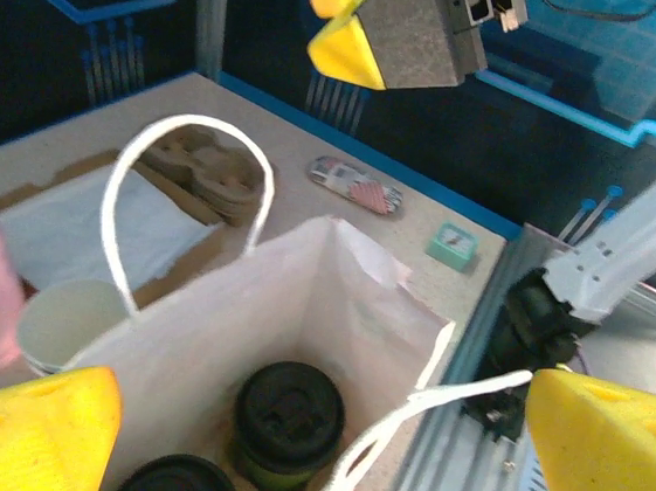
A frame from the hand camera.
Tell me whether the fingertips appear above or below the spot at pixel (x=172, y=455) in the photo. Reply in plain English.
The fingertips appear above the spot at pixel (x=172, y=455) in the photo.
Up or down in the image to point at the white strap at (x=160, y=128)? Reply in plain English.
Up, in its own frame.
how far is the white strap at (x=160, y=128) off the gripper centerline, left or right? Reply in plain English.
Roughly 75 millimeters left for the white strap at (x=160, y=128).
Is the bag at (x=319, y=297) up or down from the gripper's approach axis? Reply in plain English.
For pointing at the bag at (x=319, y=297), the required vertical shift in the gripper's frame is down.
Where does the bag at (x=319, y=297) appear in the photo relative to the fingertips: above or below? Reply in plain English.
The bag at (x=319, y=297) appears above the fingertips in the photo.
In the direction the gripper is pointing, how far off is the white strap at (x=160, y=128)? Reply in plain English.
138 millimeters along the approach axis.
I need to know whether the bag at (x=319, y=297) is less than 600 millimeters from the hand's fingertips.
Yes
